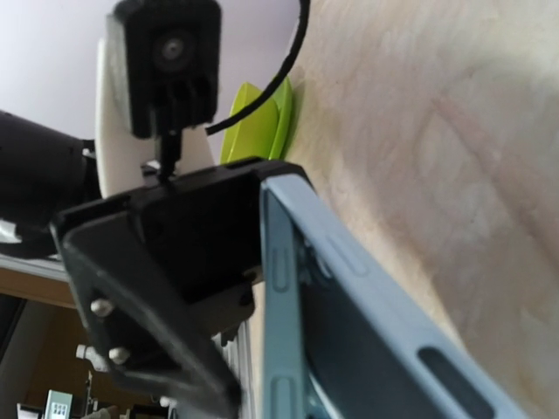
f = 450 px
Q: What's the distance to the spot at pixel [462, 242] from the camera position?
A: Around 17.5 centimetres.
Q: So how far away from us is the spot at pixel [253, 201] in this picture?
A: 18.5 centimetres or so.
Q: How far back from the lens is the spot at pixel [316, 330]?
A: Approximately 10.9 centimetres.
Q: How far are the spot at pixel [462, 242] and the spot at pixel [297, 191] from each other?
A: Close to 8.4 centimetres.
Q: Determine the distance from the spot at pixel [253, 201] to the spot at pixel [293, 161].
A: Straight line: 26.3 centimetres.
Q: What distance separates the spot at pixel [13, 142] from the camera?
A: Its depth is about 19.8 centimetres.
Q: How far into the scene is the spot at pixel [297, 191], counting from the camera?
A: It's roughly 13.3 centimetres from the lens.
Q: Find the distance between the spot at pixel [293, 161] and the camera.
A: About 44.3 centimetres.
